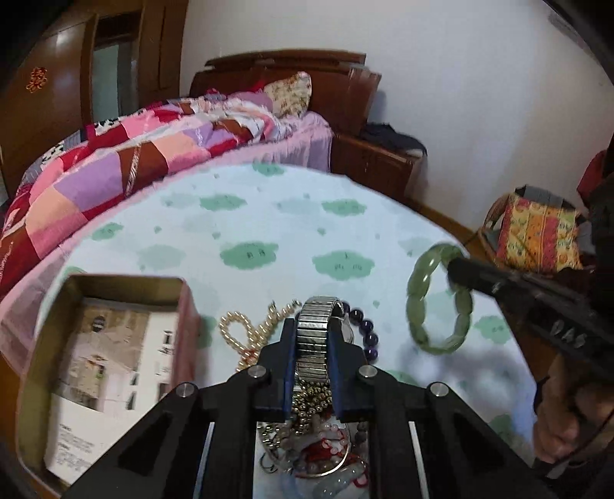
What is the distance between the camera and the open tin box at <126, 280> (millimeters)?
~166 mm
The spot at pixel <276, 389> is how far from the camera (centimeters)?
~7.3 cm
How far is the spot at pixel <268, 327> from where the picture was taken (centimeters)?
~20.0 cm
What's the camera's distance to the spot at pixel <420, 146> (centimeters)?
~125.4 cm
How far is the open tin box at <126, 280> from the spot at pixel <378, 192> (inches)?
~55.8 in
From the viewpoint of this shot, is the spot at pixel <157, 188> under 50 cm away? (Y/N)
N
